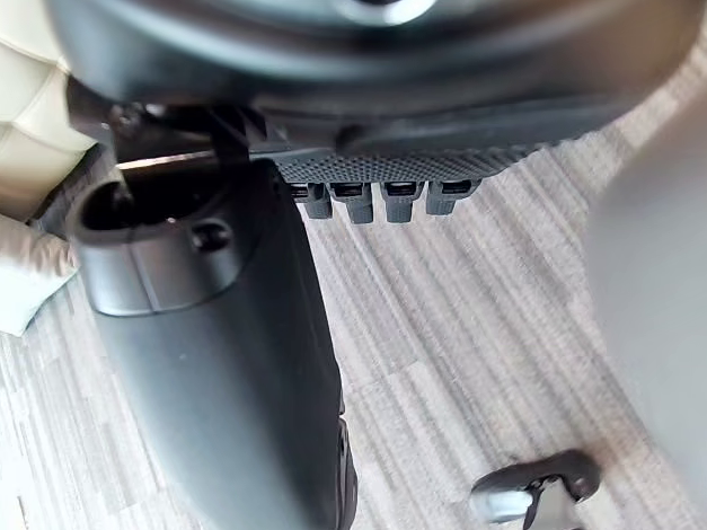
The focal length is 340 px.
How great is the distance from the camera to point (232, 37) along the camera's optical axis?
0.149 ft

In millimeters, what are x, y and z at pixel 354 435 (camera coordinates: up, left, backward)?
(-328, -3, -645)

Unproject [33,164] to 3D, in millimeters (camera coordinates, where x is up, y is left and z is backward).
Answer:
(270, 856, -917)

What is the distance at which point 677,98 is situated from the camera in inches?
19.12

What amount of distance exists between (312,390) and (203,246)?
37 millimetres

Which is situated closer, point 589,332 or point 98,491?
point 589,332

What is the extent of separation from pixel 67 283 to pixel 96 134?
1.320m

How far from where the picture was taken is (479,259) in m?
0.578

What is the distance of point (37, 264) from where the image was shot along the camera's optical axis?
0.958m

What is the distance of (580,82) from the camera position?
0.171ft

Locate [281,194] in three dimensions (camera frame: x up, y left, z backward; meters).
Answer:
(0.013, 0.013, -0.064)

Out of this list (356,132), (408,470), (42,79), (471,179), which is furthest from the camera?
(42,79)

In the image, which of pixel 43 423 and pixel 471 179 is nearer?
pixel 471 179

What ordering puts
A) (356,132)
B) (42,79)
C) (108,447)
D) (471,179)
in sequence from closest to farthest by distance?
(356,132) < (471,179) < (42,79) < (108,447)

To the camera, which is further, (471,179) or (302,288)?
(471,179)

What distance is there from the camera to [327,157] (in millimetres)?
70

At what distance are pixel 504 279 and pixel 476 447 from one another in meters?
0.284

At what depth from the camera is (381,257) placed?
656mm

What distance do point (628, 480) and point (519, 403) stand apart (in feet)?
0.567

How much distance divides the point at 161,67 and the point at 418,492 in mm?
706

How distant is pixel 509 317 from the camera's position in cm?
55.1

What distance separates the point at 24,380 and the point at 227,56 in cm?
157.5

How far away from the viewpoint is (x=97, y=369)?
97.8 cm
